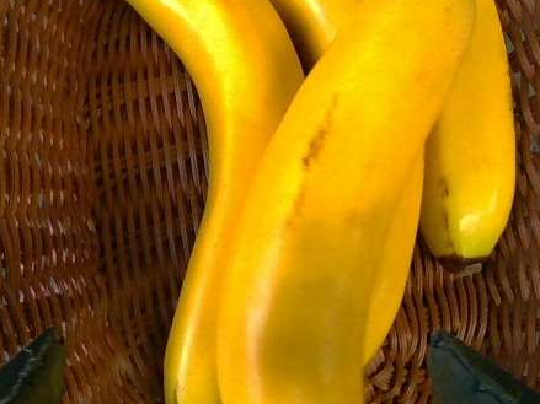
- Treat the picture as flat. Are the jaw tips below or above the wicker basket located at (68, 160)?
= below
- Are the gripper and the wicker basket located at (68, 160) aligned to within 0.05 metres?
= no
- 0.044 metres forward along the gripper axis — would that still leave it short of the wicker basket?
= yes
